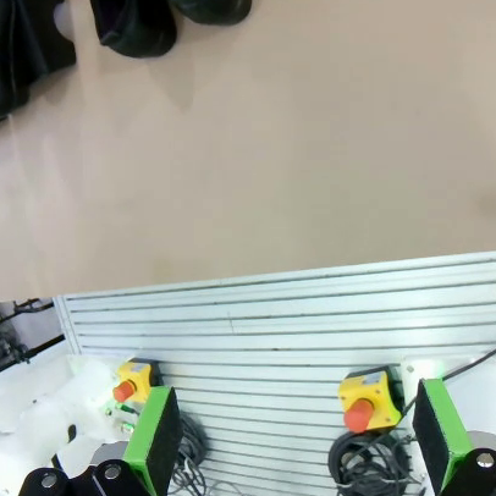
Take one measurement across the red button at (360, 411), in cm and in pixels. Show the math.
True span ≈ 4.9 cm
Opposite edges: (350, 431), (366, 400)
Span in the image = √((366 − 350)² + (431 − 400)²) = 35 px
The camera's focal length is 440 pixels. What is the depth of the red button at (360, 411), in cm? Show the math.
Depth = focal length × true span ÷ span in the image = 440 × 4.9 ÷ 35 = 61.6 cm
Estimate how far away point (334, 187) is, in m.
0.469
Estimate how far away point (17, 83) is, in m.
0.516
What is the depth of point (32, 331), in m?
2.516
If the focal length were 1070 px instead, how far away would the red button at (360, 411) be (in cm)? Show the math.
Depth = focal length × true span ÷ span in the image = 1070 × 4.9 ÷ 35 = 149.8 cm
